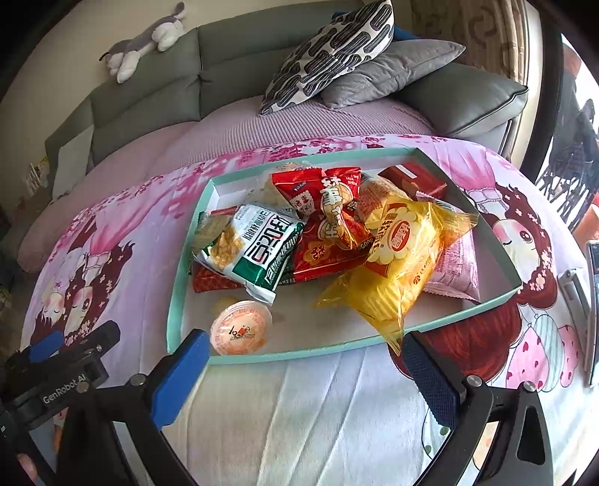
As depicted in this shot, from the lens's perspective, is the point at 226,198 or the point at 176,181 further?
the point at 176,181

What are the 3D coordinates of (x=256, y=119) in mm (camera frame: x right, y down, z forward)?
(-112, -344, 460)

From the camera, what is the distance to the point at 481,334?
5.50 inches

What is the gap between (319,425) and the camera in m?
0.12

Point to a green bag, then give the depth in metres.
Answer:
(251, 254), 0.148 metres

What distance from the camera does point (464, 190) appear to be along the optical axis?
24.2 cm

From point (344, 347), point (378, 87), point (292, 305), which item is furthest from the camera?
point (378, 87)

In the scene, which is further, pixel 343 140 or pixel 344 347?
pixel 343 140

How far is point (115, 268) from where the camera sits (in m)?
0.25

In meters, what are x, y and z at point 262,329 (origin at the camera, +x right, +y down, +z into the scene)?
(-0.030, 0.047, 0.161)

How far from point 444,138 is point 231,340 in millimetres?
478

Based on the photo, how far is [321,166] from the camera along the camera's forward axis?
28.1 cm

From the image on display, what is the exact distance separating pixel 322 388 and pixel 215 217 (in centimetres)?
17.1

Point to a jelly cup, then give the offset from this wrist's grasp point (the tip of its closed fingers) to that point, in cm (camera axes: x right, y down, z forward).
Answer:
(242, 327), offset (-4.3, 0.7, 2.0)

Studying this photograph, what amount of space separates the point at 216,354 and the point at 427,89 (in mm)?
647

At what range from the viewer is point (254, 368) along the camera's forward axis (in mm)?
157

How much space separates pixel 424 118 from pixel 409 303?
0.51 metres

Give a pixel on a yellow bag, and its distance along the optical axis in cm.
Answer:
[397, 262], 11.4 cm

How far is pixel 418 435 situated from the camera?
0.11 meters

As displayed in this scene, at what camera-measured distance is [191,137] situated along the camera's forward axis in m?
0.51
